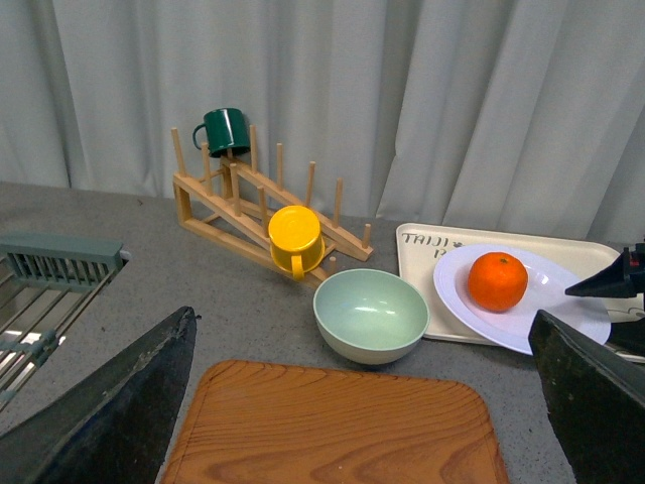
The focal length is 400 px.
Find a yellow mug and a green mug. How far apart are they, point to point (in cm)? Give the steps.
Yellow mug: pixel (294, 226), depth ≈ 51.6 cm
Green mug: pixel (225, 125), depth ≈ 67.4 cm
Offset across the image ≈ 21.9 cm
Depth offset = 67.4 - 51.6 = 15.8 cm
Distance = √(offset across the image² + depth offset²) = √(21.9² + 15.8²) = 27.0 cm
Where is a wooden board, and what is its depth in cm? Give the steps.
Pixel: (267, 424)
Edges: (184, 421), (490, 421)
Apparent size = 490 - 184 = 306 px
True size ≈ 30.5 cm
Distance = focal length · true size / apparent size = 400 · 30.5 / 306 = 39.9 cm
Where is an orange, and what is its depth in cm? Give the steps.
Pixel: (498, 277)
Edges: (468, 281), (527, 281)
Apparent size = 527 - 468 = 59 px
True size ≈ 7.4 cm
Distance = focal length · true size / apparent size = 400 · 7.4 / 59 = 50.2 cm
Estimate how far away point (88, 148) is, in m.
0.742
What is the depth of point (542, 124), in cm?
64.5
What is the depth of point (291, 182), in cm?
75.0
